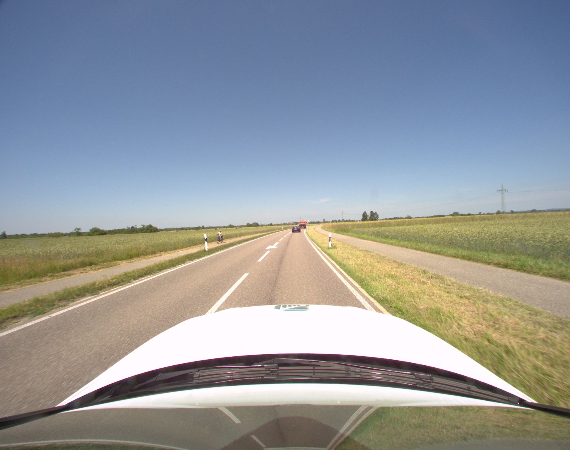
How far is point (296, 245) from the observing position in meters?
15.7

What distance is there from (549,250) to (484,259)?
1.85 metres

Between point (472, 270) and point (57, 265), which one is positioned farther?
point (57, 265)

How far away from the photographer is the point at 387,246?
14578mm

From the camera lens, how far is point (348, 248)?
12.8 metres

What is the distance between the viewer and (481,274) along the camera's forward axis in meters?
6.49

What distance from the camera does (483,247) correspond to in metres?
9.86

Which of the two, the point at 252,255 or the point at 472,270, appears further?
the point at 252,255

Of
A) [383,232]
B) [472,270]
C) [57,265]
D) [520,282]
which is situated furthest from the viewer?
[383,232]

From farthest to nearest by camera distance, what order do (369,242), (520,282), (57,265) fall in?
(369,242)
(57,265)
(520,282)

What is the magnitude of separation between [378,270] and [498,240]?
7347 millimetres

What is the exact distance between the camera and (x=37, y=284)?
27.8ft

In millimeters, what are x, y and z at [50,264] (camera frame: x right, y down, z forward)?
(-11421, 1924, 10200)

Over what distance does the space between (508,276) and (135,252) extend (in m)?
19.8

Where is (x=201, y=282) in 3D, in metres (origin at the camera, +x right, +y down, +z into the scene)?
(-2.38, 1.57, 5.81)

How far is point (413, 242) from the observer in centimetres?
1466

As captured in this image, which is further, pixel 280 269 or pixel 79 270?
pixel 79 270

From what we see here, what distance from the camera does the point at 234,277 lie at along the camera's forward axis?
6.16 metres

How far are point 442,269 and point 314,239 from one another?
42.9 feet

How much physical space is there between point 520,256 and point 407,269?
177 inches

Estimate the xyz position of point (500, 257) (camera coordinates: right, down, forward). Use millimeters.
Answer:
(7801, 1238, 7882)

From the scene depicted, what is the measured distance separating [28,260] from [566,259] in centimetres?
2089

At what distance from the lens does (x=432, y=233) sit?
15.2m
